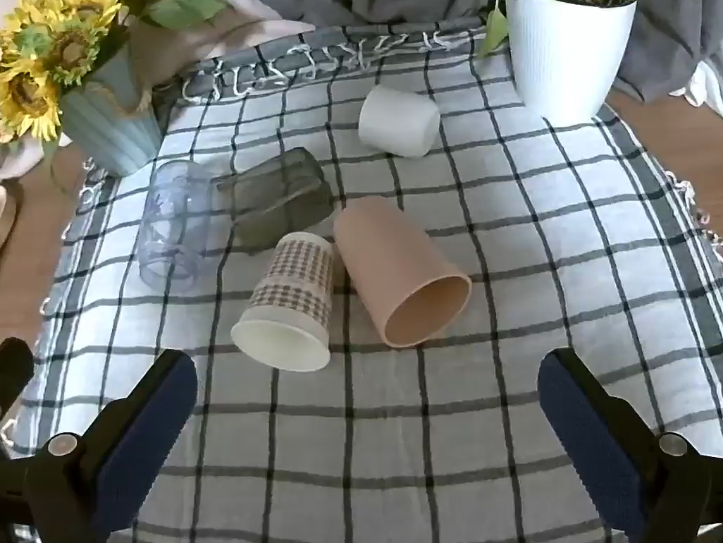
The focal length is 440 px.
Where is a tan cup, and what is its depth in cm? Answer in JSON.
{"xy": [385, 246], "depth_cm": 30.6}
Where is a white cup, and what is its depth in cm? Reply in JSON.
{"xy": [397, 122], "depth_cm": 40.5}
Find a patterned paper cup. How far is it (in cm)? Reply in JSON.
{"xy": [283, 326], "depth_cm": 27.6}
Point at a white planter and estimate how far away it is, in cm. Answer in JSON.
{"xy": [565, 49], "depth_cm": 35.9}
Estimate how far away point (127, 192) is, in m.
0.49
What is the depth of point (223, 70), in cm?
55.8
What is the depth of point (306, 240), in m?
0.34
